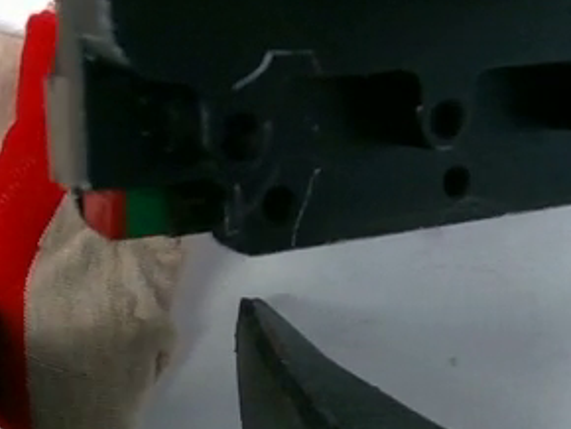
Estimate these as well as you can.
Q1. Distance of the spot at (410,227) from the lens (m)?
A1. 0.077 meters or so.

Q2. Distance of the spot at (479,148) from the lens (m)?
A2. 0.078 meters or so.

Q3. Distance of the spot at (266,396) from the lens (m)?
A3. 0.110 meters or so.

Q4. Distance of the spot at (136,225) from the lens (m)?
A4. 0.065 meters or so.

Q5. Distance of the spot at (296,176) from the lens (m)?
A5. 0.066 meters or so.

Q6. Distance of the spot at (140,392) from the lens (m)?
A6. 0.145 meters or so.

